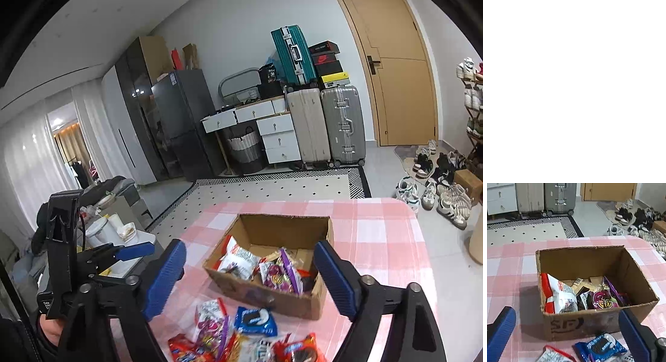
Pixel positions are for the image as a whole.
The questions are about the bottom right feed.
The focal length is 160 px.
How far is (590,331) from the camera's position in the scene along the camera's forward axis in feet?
1.076

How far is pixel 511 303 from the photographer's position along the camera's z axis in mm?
405

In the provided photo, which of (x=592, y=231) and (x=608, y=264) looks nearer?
(x=608, y=264)

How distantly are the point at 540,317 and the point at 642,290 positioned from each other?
260mm

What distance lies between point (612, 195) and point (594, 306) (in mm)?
2820

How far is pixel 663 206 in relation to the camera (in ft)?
6.989

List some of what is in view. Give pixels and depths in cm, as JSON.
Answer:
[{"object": "cardboard box", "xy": [597, 324], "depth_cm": 30.7}]

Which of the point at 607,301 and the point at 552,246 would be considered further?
the point at 552,246

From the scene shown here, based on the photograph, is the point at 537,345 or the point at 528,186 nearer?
the point at 537,345

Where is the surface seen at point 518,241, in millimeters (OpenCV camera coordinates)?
(-615, -328, 1613)

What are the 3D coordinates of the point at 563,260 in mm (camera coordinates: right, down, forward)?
(-33, -31, 411)

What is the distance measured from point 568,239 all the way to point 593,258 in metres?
0.265

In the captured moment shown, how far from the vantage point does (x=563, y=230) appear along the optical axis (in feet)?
6.065

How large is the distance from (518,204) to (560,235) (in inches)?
29.06

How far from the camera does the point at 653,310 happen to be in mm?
430

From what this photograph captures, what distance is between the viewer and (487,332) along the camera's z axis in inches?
3.12

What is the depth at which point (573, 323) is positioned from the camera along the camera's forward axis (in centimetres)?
28.7

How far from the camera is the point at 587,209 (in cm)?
236.2
